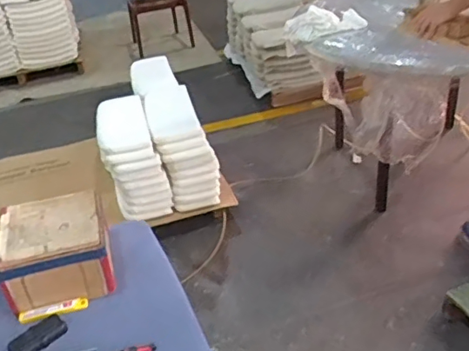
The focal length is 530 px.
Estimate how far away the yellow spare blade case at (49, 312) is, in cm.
104.8
